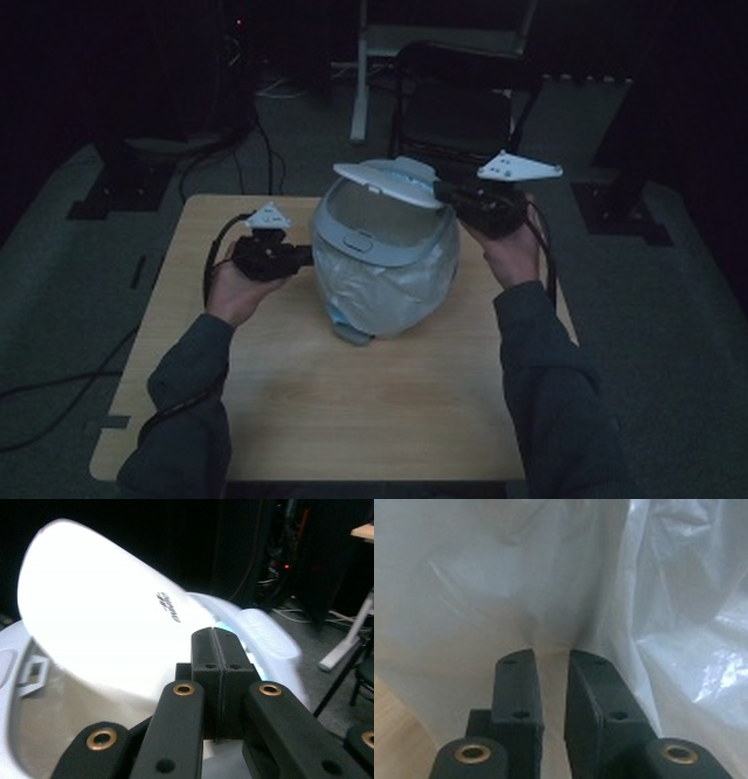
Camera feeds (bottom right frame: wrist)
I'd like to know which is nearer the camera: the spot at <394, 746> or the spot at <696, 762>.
Weighing the spot at <394, 746> against the spot at <696, 762> for camera distance, the nearer is the spot at <696, 762>.
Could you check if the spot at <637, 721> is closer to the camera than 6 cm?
No.
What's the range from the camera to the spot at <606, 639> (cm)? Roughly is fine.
The picture puts the spot at <606, 639> at a depth of 10 cm.
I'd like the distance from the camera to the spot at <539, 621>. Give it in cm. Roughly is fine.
Seen from the camera, the spot at <539, 621> lies at a depth of 11 cm.
